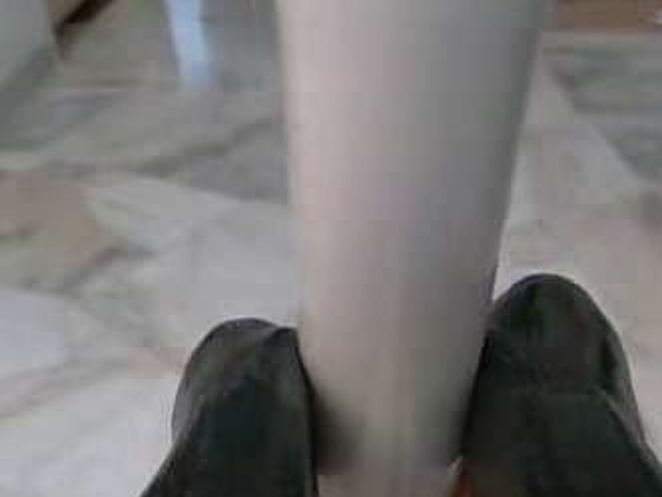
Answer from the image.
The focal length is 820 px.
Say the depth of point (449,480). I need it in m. approx. 0.096 metres
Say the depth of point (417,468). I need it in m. approx. 0.091 metres
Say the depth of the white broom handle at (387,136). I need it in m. approx. 0.066 metres
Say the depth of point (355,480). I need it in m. approx. 0.092 metres
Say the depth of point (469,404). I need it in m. approx. 0.091 metres
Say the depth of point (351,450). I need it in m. approx. 0.089 metres
